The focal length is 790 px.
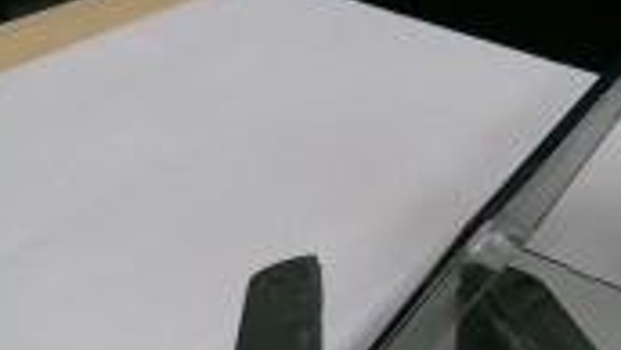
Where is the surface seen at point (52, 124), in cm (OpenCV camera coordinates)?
(-13.7, -2.6, 42.4)

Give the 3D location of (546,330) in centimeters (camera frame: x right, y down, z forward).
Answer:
(2.6, 1.7, 8.3)

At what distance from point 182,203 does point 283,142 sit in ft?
0.267

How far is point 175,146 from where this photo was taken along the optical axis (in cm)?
41.6

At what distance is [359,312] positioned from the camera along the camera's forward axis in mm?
317

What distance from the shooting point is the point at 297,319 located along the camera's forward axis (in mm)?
87

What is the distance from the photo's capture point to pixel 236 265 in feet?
1.103

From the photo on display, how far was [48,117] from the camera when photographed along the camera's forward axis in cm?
43.1

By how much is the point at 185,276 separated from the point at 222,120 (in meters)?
0.137

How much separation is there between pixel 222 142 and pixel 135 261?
0.364 feet

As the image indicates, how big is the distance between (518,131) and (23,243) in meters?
0.285

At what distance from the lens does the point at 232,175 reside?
1.307ft

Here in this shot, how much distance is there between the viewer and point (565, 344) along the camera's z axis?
8.0 centimetres

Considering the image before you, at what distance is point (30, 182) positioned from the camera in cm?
37.6

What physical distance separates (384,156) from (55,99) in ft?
0.612

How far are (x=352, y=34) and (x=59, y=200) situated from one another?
0.272 m

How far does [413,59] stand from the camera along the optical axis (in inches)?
21.38

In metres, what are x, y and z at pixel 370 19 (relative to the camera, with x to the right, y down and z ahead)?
(0.044, -0.112, 0.594)
